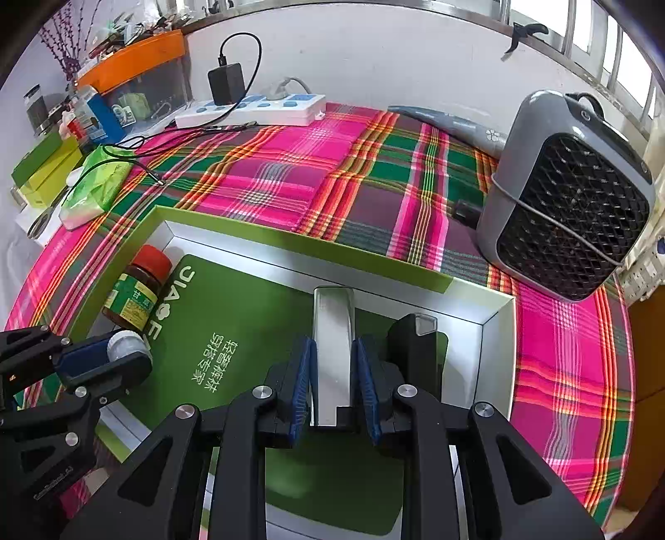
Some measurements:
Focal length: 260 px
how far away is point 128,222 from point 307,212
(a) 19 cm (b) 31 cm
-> (a) 19 cm
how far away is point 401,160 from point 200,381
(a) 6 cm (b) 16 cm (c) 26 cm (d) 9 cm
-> (c) 26 cm
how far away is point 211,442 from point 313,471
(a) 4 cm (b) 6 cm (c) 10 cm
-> (b) 6 cm
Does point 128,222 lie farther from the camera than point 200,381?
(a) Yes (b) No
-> (a) Yes
